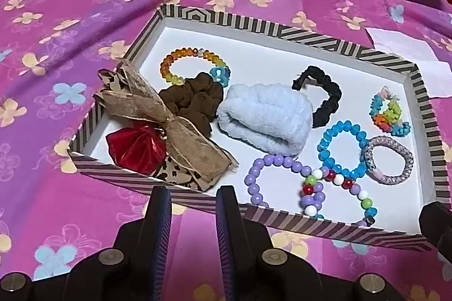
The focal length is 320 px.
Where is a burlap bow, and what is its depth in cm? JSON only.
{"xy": [135, 100], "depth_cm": 24.9}
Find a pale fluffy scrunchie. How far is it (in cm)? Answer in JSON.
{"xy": [262, 115], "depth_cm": 27.2}
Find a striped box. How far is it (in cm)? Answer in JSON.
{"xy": [91, 167], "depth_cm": 24.6}
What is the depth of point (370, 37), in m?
0.412
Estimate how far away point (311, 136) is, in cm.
29.9
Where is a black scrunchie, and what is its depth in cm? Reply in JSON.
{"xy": [320, 117], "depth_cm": 30.2}
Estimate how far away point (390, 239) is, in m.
0.206
